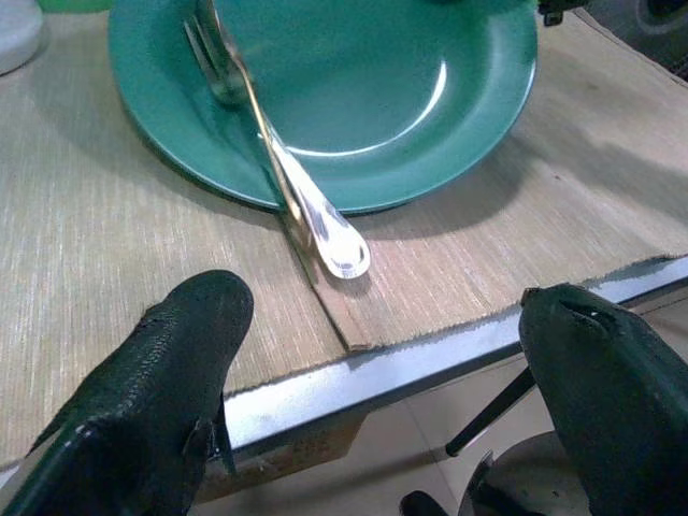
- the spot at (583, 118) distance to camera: 28.5 centimeters
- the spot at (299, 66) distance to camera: 24.8 centimeters
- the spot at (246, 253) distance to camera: 18.6 centimeters
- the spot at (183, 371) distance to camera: 6.9 centimeters
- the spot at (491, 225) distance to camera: 21.5 centimeters
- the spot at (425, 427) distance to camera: 82.4 centimeters
